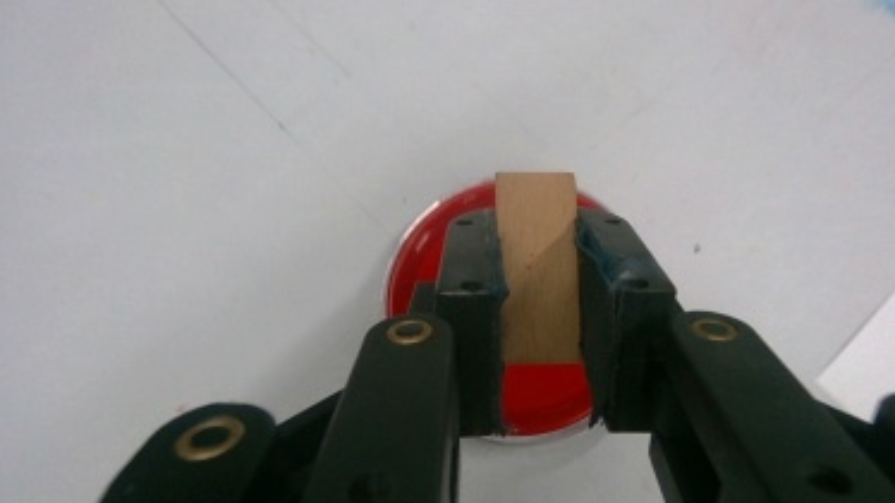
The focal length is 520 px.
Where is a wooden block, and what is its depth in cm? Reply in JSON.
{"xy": [537, 197], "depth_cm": 10.4}
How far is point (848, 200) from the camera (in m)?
0.174
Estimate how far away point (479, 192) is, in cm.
15.8
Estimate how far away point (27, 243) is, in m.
0.169
